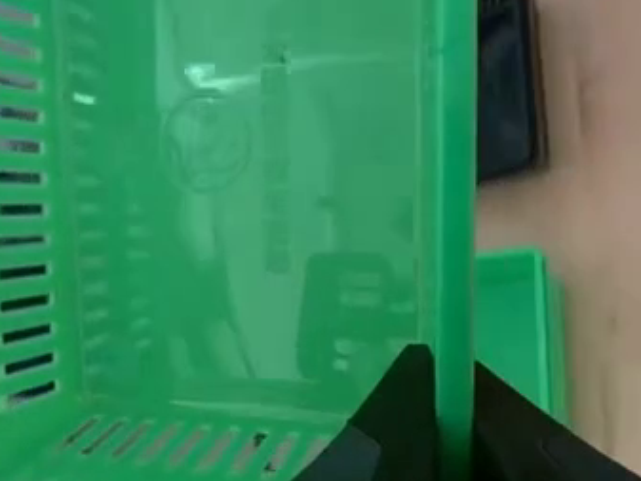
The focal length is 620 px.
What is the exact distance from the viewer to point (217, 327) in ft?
0.68

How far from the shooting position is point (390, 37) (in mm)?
184

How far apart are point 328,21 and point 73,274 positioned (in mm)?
118

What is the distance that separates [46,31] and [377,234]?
0.423 feet

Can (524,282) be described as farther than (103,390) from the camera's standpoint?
Yes

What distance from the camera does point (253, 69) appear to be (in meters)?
0.20

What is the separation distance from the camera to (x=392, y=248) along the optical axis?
0.606ft

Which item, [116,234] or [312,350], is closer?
[312,350]

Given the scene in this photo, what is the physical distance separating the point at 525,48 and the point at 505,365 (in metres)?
0.21

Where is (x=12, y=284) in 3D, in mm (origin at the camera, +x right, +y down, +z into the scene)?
(-94, 14, 200)

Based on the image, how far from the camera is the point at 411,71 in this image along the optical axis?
0.18 m

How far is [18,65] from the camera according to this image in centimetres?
20.8

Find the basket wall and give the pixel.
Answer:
(444, 151)

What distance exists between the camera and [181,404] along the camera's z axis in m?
0.21

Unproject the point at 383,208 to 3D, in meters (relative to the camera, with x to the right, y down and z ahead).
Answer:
(0.019, -0.010, 0.186)

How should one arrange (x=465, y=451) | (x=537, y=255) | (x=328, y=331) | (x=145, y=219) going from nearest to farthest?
1. (x=465, y=451)
2. (x=328, y=331)
3. (x=145, y=219)
4. (x=537, y=255)

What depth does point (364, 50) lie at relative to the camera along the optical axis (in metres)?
0.19

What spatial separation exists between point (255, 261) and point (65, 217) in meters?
0.07
